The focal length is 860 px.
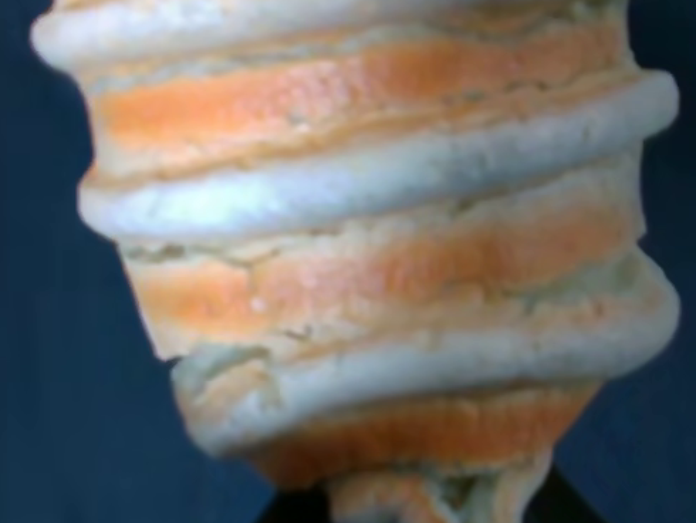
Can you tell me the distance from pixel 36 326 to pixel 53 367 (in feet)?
0.052

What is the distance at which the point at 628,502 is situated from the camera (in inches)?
12.39

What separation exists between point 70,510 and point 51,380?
0.046 m

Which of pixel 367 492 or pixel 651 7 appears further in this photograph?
pixel 651 7

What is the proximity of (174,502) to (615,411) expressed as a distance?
16.3cm

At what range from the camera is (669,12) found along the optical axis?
0.320 m

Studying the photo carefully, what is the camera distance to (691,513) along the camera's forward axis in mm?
315

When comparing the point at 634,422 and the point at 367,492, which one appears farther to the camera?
the point at 634,422

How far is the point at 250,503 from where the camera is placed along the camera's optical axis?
309mm

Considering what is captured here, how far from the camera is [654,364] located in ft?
1.037

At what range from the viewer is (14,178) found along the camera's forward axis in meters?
0.312

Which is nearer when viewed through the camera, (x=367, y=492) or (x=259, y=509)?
(x=367, y=492)

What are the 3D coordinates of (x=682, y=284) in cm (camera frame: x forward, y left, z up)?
(31.8, -12.4, -0.9)

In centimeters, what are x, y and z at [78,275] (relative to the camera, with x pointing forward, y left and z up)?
(31.1, 9.6, -0.5)

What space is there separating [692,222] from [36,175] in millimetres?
239

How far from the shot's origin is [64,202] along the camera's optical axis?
0.312 meters

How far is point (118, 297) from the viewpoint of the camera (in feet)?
1.021

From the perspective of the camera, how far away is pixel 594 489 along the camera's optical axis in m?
0.314

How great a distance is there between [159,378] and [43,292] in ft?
0.168

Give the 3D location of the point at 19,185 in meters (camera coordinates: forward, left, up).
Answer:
(0.311, 0.116, 0.027)

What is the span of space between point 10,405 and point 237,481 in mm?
84
